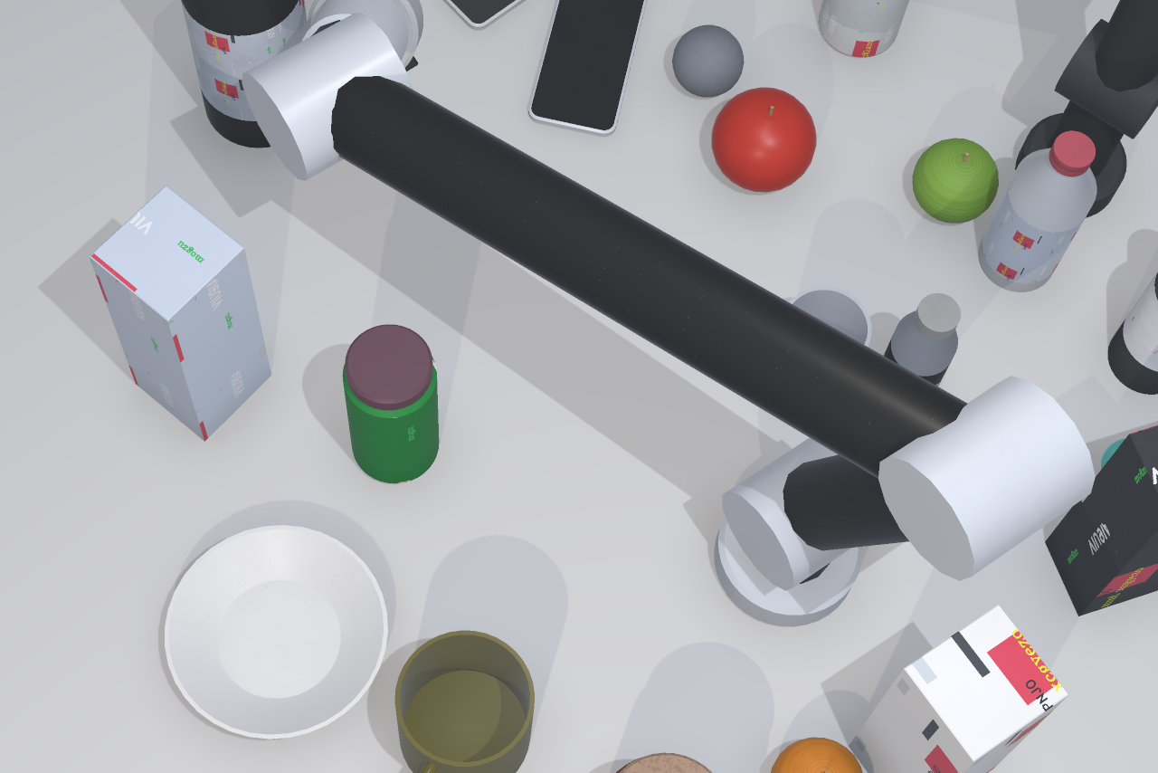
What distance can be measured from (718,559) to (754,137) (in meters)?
0.326

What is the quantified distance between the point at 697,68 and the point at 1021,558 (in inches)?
17.76

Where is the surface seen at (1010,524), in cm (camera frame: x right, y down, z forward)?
(22.9, 7.3, 106.5)

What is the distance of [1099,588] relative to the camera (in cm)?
140.2

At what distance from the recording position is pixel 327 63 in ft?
4.198

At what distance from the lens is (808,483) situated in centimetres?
128.2

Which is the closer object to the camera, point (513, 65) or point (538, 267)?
point (538, 267)

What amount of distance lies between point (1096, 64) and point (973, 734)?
518mm

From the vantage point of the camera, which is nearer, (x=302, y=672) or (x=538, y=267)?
(x=538, y=267)

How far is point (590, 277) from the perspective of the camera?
1188 mm

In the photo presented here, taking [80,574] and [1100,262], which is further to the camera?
[1100,262]

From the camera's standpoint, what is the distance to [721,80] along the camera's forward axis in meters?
1.577

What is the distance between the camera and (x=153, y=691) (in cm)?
139.6

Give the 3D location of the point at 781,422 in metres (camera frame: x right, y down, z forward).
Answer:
(0.151, 0.027, 1.504)

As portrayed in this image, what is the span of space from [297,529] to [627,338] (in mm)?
292

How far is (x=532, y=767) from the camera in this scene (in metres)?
1.388

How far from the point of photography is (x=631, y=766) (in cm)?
128.7
